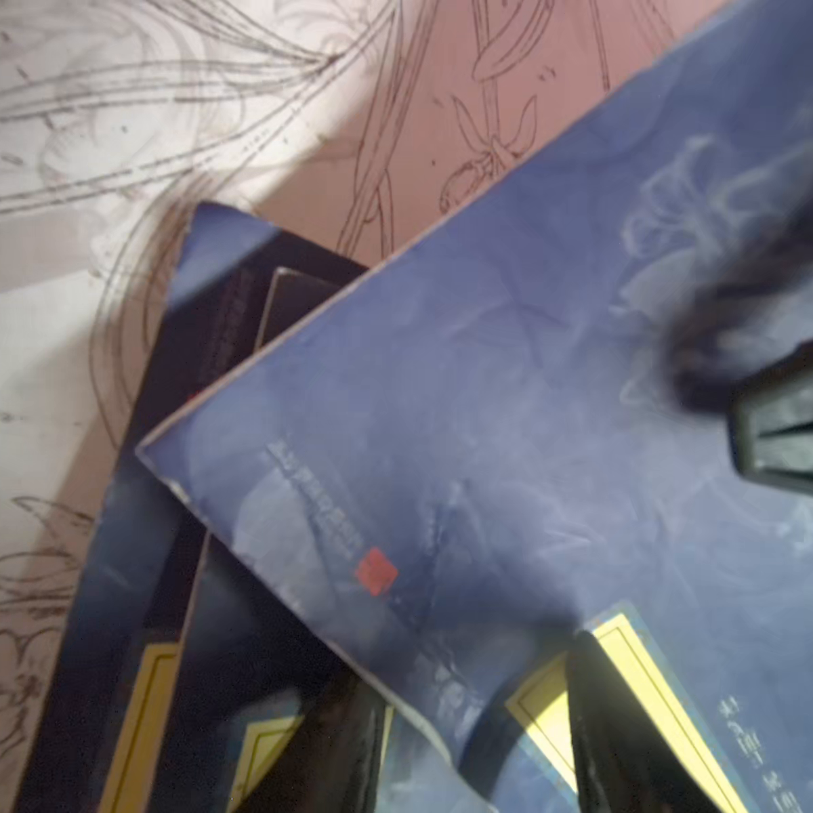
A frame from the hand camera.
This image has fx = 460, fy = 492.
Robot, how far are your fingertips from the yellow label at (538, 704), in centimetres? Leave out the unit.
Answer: 1.6
